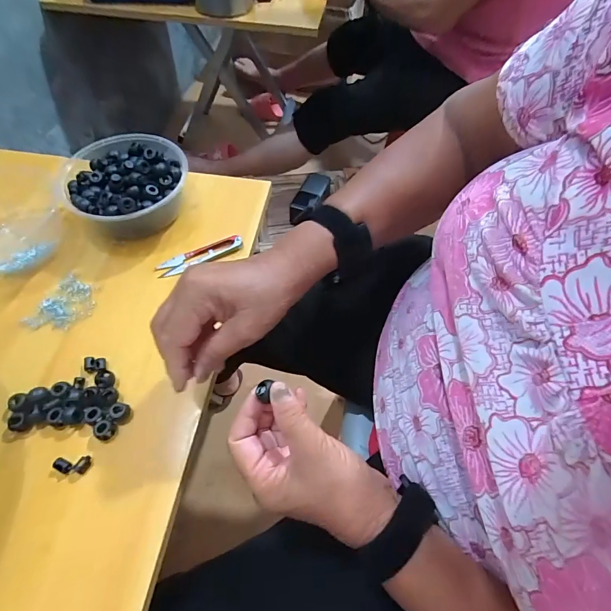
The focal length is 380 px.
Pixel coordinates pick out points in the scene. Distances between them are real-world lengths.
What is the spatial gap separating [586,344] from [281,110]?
1.410 meters

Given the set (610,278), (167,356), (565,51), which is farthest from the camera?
(167,356)

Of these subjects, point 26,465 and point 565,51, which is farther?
point 26,465

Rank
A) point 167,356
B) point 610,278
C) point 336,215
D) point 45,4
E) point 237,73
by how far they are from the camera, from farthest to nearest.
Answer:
point 237,73, point 45,4, point 336,215, point 167,356, point 610,278

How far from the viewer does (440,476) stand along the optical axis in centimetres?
27.1

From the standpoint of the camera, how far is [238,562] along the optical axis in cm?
37.4

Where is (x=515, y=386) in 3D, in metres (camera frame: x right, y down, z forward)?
(0.114, 0.044, 0.209)

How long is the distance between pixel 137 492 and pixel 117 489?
0.69 inches

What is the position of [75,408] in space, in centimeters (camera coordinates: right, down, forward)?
(-20.8, 9.3, 34.7)

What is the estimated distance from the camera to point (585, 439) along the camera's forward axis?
166mm

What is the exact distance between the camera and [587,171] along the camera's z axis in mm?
190

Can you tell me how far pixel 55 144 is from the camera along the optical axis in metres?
0.881

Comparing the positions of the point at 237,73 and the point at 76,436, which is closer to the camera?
the point at 76,436

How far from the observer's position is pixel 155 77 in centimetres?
126.9

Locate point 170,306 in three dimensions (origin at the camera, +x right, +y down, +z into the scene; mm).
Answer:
(-101, 1, 289)

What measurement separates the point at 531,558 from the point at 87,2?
109.5 cm

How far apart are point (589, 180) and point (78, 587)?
43.2 cm

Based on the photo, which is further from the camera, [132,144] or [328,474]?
[132,144]

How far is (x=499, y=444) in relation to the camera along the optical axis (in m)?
0.199

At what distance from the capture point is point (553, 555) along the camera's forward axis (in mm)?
169

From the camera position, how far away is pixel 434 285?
0.907 feet

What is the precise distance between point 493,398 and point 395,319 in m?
0.159
